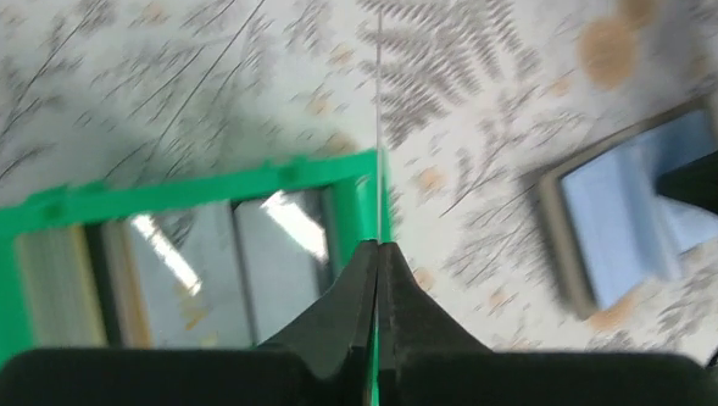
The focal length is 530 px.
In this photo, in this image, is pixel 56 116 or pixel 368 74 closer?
pixel 56 116

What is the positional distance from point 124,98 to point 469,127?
0.20 meters

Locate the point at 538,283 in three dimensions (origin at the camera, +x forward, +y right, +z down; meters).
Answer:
(0.347, 0.120, 0.054)

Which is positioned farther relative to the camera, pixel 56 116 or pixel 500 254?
pixel 500 254

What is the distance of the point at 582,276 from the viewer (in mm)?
353

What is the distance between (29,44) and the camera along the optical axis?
0.26 m

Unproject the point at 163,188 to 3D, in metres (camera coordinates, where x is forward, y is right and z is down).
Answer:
(0.207, -0.075, -0.006)

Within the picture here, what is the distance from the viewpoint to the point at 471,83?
1.044 feet

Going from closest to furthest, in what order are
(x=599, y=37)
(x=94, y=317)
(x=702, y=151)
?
(x=94, y=317) < (x=599, y=37) < (x=702, y=151)

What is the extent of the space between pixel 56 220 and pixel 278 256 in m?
0.12

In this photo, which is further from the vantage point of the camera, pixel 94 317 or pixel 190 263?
pixel 190 263

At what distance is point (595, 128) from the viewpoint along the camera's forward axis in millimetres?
344

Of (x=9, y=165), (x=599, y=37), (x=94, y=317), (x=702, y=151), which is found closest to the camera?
(x=94, y=317)

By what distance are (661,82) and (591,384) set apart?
15.35 inches

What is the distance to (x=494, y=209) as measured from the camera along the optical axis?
33.2 centimetres

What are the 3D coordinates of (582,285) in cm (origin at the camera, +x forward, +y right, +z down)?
(35.4, 15.4, 5.7)

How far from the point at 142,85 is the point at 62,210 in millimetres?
98

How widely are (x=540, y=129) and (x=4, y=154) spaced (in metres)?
0.30

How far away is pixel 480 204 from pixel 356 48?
0.12 meters

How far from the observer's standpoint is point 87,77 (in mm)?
268

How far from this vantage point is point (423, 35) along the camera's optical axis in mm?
307

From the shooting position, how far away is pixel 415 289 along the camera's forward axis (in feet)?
0.34

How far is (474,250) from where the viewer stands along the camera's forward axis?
33.2cm
